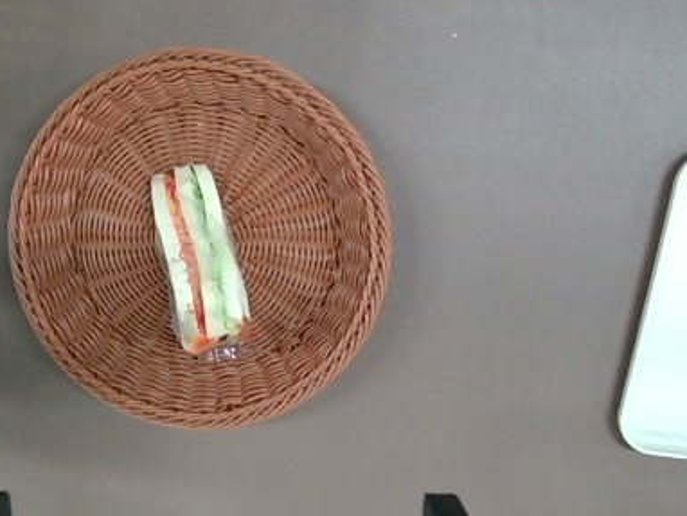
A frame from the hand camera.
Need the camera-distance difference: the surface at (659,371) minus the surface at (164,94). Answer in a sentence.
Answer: Taking the surface at (164,94) as the reference, the surface at (659,371) is farther away by 8.2 cm.
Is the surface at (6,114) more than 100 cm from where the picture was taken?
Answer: no
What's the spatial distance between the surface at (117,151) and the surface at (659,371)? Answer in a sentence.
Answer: The segment joining the surface at (117,151) and the surface at (659,371) has a length of 48.8 cm.
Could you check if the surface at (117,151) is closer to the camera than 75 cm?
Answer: yes
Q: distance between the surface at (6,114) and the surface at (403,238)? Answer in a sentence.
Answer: The surface at (6,114) and the surface at (403,238) sit about 34.2 cm from each other.
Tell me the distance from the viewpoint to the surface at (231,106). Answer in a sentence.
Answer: The camera is separated from the surface at (231,106) by 55.0 cm.
